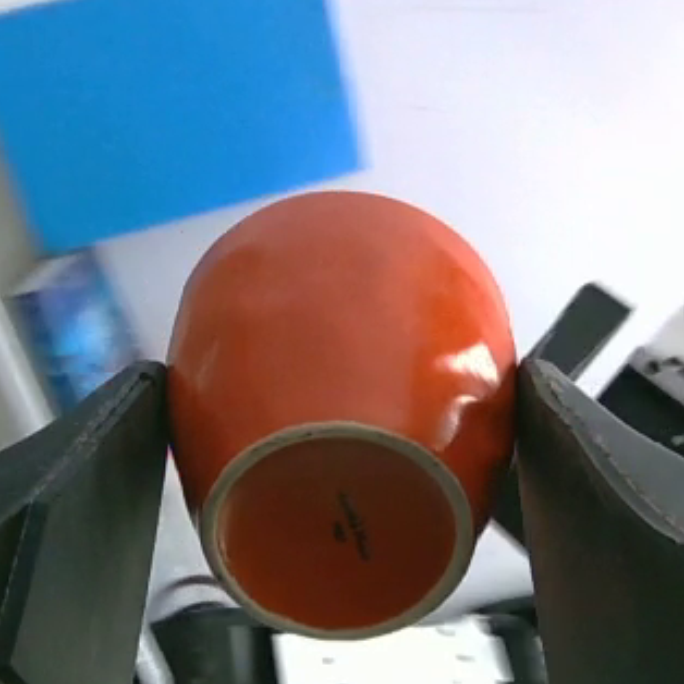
Input: Is the small red-orange ceramic cup's width bigger than 7 cm?
Output: No.
Input: Tell me the distance between the camera and the small red-orange ceramic cup. In centimeters, please. Tell me briefly.
Output: Maybe 12.0 cm.
